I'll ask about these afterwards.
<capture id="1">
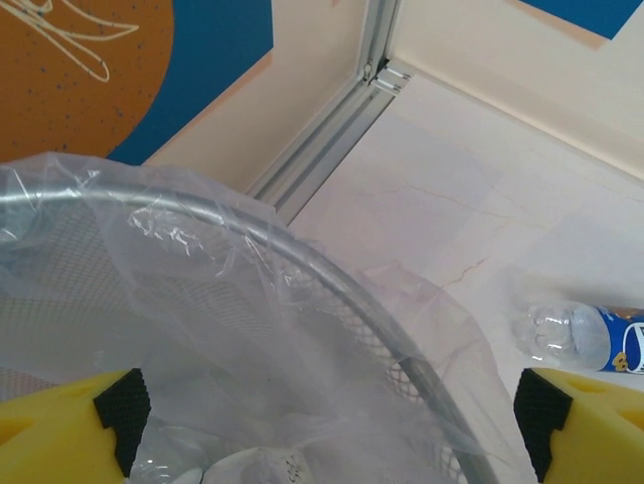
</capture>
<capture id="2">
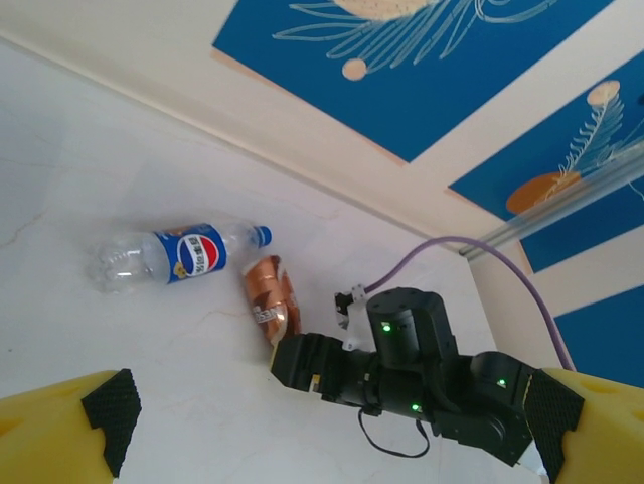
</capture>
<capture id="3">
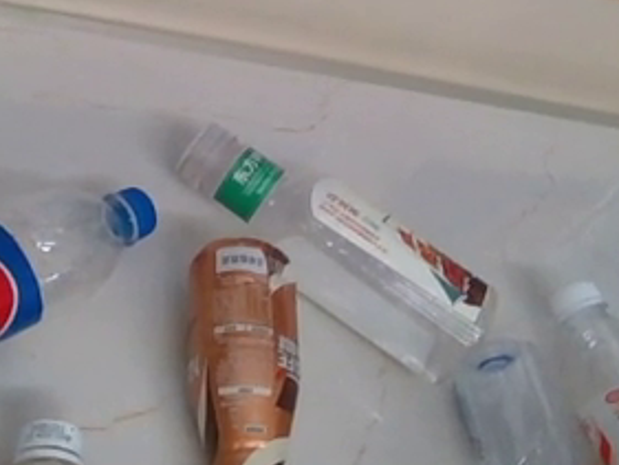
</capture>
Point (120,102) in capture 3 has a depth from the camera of 571 mm.
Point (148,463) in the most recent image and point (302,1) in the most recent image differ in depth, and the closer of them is point (148,463) in the most recent image.
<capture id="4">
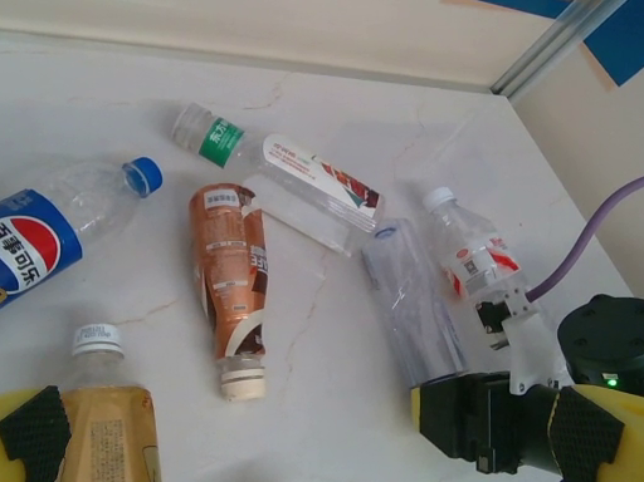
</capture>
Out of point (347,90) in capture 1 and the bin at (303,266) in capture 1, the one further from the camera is point (347,90) in capture 1.
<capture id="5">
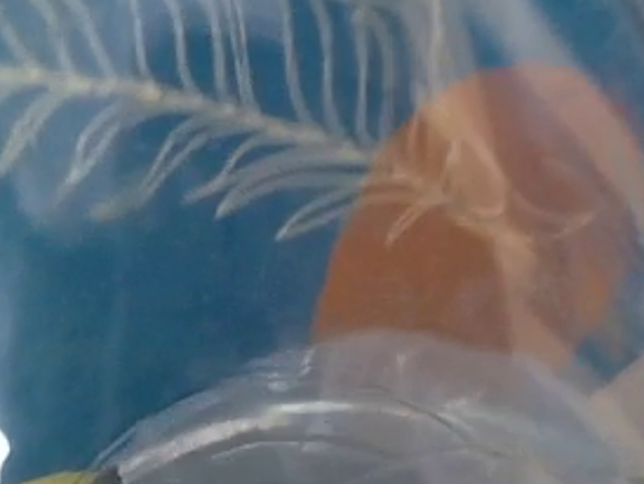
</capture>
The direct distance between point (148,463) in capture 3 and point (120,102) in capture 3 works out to 244 mm.
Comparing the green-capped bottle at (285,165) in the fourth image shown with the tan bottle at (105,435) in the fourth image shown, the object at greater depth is the green-capped bottle.
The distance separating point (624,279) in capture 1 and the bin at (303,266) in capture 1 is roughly 476 mm.
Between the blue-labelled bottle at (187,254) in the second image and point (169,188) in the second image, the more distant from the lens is point (169,188) in the second image.
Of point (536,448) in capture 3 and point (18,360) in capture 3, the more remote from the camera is point (536,448) in capture 3.
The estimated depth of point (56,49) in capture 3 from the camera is 570 mm.
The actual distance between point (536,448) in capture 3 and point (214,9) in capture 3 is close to 375 mm.
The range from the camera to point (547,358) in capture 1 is 396 mm.
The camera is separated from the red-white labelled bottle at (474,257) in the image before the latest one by 504 mm.
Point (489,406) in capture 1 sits 373 mm from the camera.
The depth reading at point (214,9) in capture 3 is 651 mm.
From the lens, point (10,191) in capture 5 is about 204 mm away.
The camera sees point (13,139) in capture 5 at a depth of 205 mm.
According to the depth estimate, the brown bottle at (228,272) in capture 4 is 365 mm from the camera.
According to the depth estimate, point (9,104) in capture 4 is 404 mm from the camera.
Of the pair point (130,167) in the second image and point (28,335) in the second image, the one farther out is point (130,167) in the second image.
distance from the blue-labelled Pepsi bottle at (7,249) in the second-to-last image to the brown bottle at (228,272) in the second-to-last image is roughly 144 mm
